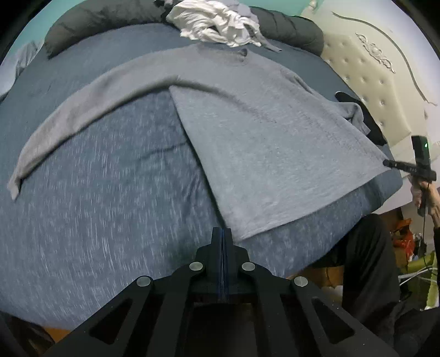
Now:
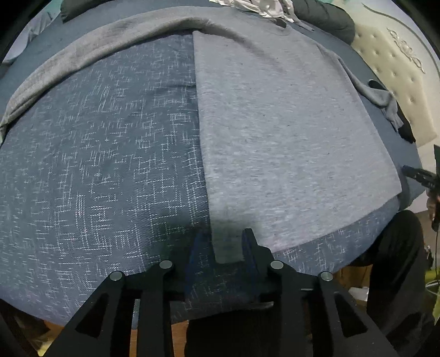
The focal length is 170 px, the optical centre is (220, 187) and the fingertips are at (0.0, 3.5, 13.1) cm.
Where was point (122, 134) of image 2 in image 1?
[124, 196]
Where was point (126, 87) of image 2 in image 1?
[120, 154]
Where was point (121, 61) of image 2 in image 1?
[110, 126]
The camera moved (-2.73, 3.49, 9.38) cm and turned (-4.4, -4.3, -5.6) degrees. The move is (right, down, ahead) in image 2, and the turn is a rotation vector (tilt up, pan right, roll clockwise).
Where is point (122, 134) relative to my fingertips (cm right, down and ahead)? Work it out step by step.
Match in image 1: (124, 196)
Lens distortion: too large to triangulate
Depth ≈ 14.6 cm
Right of the camera ≈ -10.0 cm
Down from the camera ≈ -5.3 cm
Offset = (right, down, depth) - fingertips = (-10.0, -5.3, 14.6) - (0.0, 3.5, 13.1) = (-10.0, -8.8, 1.5) cm
Between the fingers? no
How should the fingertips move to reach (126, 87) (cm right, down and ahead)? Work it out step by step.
Match in image 1: (120, 154)
Lens distortion: too large to triangulate
Depth ≈ 16.1 cm
Right of the camera ≈ -11.7 cm
Down from the camera ≈ -12.4 cm
Offset = (right, down, depth) - fingertips = (-11.7, -12.4, 16.1) - (0.0, 3.5, 13.1) = (-11.7, -15.9, 3.0) cm
Between the fingers? no
